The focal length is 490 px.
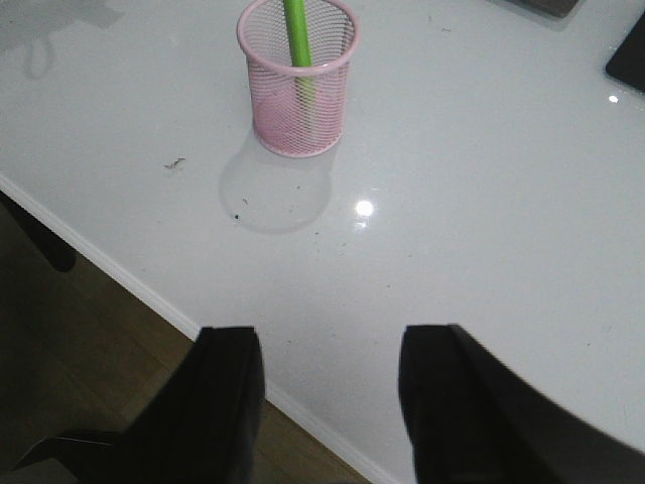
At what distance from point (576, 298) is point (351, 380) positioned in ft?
0.599

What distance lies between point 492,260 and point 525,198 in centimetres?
7.1

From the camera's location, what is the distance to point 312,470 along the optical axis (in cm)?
96.7

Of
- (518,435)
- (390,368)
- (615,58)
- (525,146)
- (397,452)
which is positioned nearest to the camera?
(518,435)

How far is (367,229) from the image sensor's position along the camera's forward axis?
396 millimetres

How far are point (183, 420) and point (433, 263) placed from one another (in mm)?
322

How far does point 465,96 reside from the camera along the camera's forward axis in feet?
1.554

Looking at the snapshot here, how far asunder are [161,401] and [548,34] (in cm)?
56.3

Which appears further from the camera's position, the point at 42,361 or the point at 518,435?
the point at 42,361

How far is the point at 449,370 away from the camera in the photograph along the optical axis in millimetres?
95

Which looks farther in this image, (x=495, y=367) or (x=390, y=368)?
(x=390, y=368)

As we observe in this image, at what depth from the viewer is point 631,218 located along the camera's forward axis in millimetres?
413

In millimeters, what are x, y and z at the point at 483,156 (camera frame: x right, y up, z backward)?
(144, 65, -438)

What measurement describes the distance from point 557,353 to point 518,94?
25.2 cm

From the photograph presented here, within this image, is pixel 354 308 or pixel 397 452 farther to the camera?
pixel 354 308

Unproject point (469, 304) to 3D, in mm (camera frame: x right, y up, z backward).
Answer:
(111, -54, -368)

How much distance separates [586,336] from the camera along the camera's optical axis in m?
0.360

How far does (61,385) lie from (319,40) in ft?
3.201

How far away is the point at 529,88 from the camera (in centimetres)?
48.3

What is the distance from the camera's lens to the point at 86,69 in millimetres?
468

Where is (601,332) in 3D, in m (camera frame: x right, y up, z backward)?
(0.204, -0.074, -0.362)

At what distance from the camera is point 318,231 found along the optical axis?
39.3cm

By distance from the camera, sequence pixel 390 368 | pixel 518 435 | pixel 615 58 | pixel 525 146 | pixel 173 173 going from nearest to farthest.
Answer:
pixel 518 435 → pixel 390 368 → pixel 173 173 → pixel 525 146 → pixel 615 58
